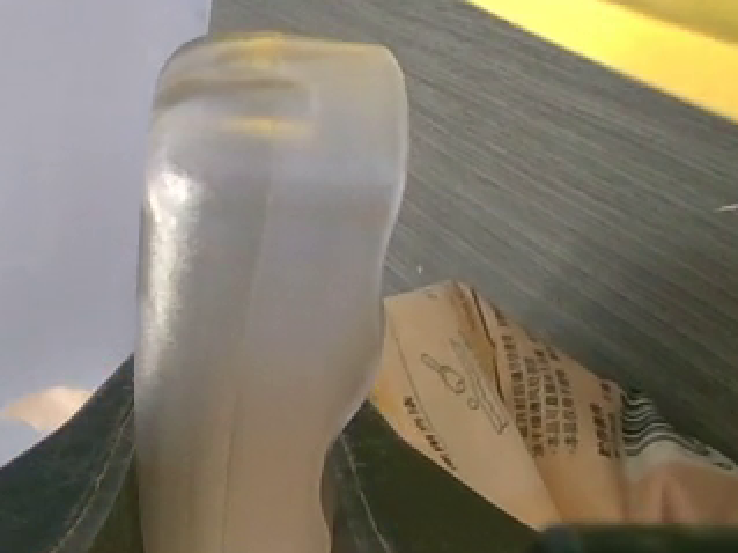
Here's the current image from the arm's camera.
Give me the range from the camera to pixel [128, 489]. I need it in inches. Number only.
3.9
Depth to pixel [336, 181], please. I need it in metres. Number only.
0.094
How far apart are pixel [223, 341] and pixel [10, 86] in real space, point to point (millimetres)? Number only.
587
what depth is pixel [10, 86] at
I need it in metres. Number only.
0.617
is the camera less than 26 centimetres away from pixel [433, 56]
No.
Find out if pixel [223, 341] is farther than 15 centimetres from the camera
No.
